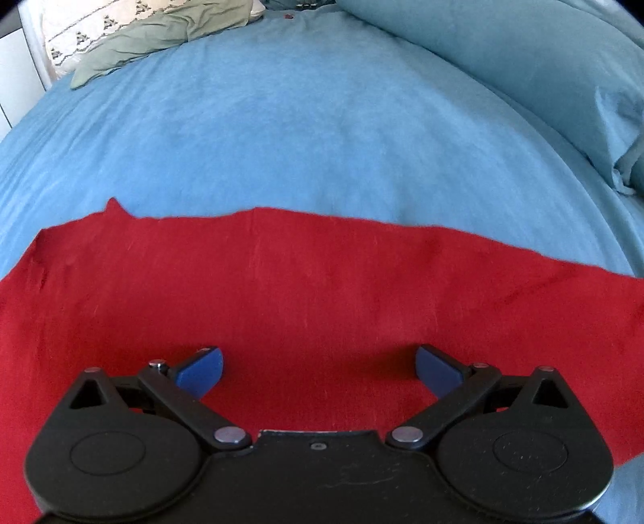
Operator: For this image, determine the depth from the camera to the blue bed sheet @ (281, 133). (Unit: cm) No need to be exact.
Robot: 24 centimetres
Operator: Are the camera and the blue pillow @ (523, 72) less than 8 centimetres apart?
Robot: no
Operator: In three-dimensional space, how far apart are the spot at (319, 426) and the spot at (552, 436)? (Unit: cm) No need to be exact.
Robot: 10 centimetres
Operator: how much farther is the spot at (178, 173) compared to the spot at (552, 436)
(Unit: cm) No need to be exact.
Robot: 18 centimetres
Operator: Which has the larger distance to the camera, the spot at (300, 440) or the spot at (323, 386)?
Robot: the spot at (323, 386)
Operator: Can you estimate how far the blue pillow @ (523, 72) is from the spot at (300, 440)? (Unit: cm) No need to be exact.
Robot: 38 centimetres
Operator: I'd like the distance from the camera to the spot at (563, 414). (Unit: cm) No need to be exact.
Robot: 5 centimetres
